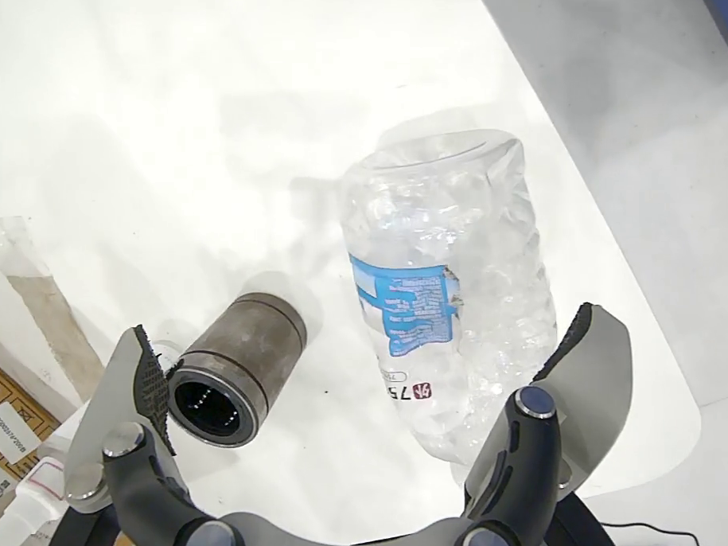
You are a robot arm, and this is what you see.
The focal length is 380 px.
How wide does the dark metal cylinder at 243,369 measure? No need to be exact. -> 5 cm.
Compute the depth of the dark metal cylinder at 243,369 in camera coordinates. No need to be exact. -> 18 cm.
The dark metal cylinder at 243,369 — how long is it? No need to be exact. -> 8 cm.
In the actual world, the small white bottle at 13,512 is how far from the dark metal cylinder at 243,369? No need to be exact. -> 12 cm.
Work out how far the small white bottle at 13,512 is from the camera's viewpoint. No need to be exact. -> 17 cm.
